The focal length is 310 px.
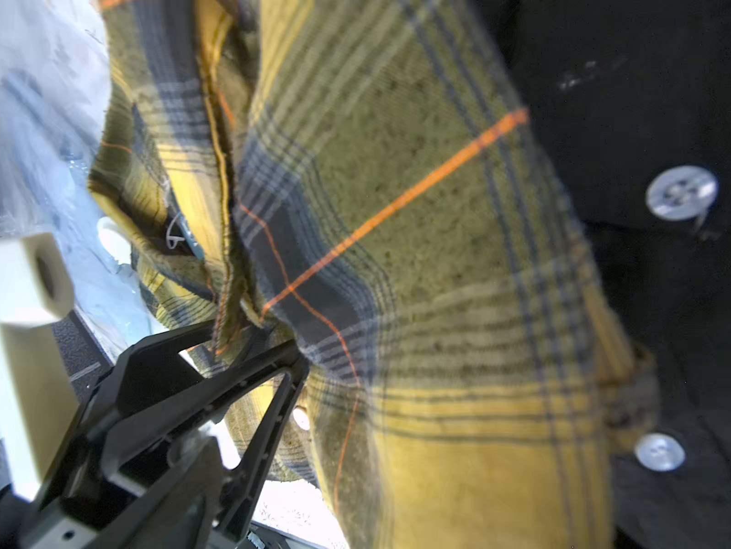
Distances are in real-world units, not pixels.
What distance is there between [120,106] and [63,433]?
139 mm

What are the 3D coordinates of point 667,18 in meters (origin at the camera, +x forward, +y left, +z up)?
(0.072, -0.068, 0.054)

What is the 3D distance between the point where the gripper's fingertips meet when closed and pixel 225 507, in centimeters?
7.2

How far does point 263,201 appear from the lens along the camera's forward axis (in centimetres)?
9.6

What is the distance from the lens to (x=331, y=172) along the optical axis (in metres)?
0.077

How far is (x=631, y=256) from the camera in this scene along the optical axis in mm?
91

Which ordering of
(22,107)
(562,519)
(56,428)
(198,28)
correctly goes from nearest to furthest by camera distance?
(562,519), (198,28), (56,428), (22,107)

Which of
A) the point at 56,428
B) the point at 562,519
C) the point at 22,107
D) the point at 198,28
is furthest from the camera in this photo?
the point at 22,107

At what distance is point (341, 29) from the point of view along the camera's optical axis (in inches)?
2.48

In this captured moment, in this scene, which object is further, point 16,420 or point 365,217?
point 16,420

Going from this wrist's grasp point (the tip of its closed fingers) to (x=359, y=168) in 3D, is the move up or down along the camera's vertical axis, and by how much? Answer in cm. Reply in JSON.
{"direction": "up", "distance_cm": 7.4}

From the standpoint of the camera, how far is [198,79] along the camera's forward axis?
0.095 meters

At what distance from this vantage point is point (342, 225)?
0.268 feet

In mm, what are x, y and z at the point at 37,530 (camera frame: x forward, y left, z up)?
(90, 102, -74)

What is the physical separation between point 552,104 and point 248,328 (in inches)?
5.65

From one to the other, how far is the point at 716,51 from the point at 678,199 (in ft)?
0.099

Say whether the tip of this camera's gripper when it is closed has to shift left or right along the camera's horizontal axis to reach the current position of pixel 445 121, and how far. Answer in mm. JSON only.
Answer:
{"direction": "right", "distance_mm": 19}

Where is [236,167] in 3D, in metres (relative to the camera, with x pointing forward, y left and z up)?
(0.100, 0.043, 0.033)

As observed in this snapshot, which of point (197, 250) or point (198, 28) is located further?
point (197, 250)

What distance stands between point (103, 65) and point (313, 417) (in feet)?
0.940

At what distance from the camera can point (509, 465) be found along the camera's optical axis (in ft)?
0.219

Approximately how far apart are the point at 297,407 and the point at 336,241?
0.361 feet

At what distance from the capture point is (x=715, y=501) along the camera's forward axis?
3.81 inches

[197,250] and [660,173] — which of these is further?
[197,250]

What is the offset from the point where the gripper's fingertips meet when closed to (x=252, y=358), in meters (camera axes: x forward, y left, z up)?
(0.036, 0.045, 0.017)

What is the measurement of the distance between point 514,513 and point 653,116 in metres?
0.093

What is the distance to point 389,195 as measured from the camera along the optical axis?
7.2 cm
